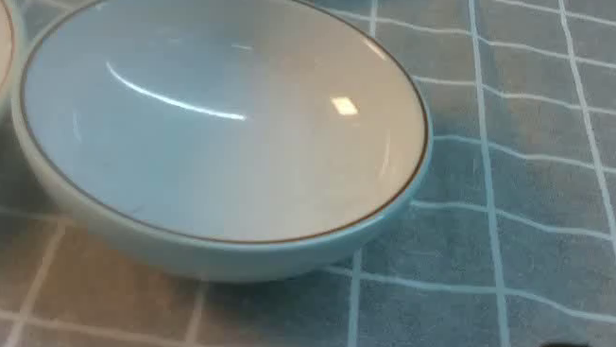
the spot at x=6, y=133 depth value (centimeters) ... 30.3
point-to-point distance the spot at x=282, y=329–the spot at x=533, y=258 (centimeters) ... 9.8
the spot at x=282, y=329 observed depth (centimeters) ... 26.2
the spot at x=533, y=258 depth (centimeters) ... 30.2
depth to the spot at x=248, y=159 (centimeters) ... 31.1
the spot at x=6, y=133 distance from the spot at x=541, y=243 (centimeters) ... 19.3
